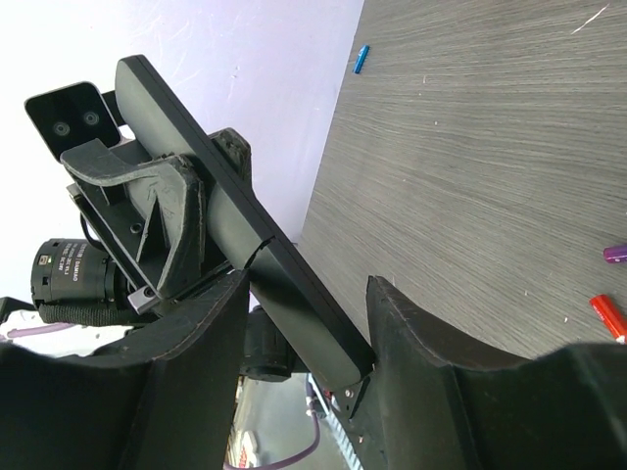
Q: Out of the remote near (225, 211) and point (19, 255), which is closer in?
A: Pretty sure it's the remote near (225, 211).
Q: Out of point (299, 38) and point (235, 393), which is closer in?
A: Pretty sure it's point (235, 393).
Q: Out of point (583, 248) and point (300, 19), which is closer in?
A: Pretty sure it's point (583, 248).
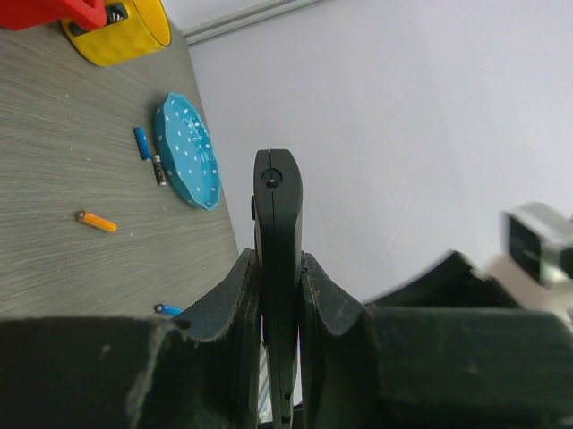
Q: Out of point (354, 79) and the remote control near (278, 210), which is closer in?
A: Pretty sure it's the remote control near (278, 210).
Q: Out of point (141, 411) and point (115, 164), which is closer in?
A: Pretty sure it's point (141, 411).
Q: Out of point (45, 197) and point (423, 18), which is closer in?
A: Pretty sure it's point (45, 197).
